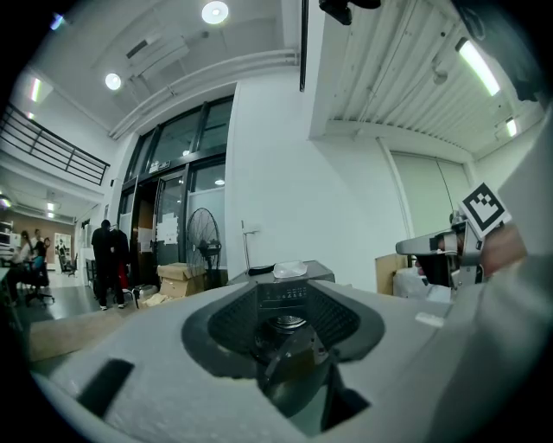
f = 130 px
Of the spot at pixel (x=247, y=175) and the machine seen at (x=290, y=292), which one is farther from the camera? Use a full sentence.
Comparing the machine seen at (x=290, y=292) with the spot at pixel (x=247, y=175), the object at greater depth is the spot at pixel (x=247, y=175).
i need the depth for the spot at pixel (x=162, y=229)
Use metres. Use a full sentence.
The camera is separated from the spot at pixel (x=162, y=229) by 1.87 metres.
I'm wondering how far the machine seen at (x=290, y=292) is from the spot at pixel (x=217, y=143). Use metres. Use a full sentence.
Taking depth into account, the spot at pixel (x=217, y=143) and the machine seen at (x=290, y=292) are 2.74 metres apart.
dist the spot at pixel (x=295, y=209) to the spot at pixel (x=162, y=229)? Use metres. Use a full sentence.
A string stretched from the spot at pixel (x=295, y=209) to the spot at pixel (x=162, y=229) would measure 2.32 metres.
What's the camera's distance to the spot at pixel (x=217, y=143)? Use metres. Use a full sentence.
The range from the camera to the spot at pixel (x=217, y=143) is 2.19 metres.
